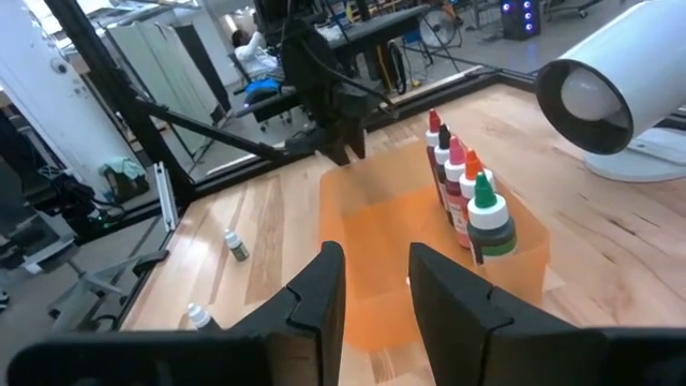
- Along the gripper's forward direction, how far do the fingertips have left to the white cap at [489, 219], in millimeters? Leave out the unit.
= 129
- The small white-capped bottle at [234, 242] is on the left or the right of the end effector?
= left
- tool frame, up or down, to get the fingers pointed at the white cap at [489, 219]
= down
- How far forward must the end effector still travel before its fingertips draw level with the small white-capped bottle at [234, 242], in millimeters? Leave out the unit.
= 329
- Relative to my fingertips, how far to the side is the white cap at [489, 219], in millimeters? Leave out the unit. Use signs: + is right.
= 92
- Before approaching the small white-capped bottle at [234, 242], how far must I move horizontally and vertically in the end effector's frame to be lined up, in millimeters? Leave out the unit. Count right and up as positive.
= (-163, -174)
